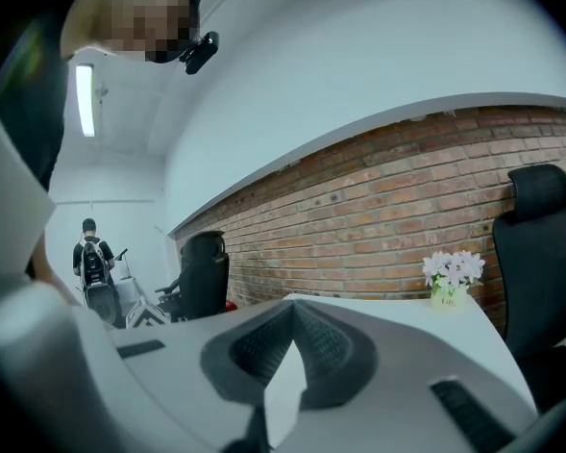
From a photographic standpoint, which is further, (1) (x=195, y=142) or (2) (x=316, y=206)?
(1) (x=195, y=142)

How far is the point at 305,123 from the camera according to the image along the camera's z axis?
1.775 feet

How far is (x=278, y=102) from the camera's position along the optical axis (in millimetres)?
619

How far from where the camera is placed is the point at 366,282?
0.56 meters

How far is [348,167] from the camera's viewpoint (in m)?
0.58

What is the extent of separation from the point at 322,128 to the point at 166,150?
3.35 meters

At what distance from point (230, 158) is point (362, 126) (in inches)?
31.24

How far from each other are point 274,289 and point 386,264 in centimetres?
67.9

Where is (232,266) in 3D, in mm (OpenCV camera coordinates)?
(-444, 349, 1203)

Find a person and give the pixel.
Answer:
[92, 262]

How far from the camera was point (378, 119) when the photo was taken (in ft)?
1.30

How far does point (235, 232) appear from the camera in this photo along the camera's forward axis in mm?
1127

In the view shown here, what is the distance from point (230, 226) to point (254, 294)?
58.2 centimetres

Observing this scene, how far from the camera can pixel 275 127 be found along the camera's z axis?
64.0cm

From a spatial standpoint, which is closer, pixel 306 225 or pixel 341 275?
pixel 341 275

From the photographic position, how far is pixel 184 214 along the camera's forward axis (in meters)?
1.54

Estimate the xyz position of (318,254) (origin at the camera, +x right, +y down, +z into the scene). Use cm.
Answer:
(17.6, 13.9, 69.7)

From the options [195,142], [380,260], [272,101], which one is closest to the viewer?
[380,260]
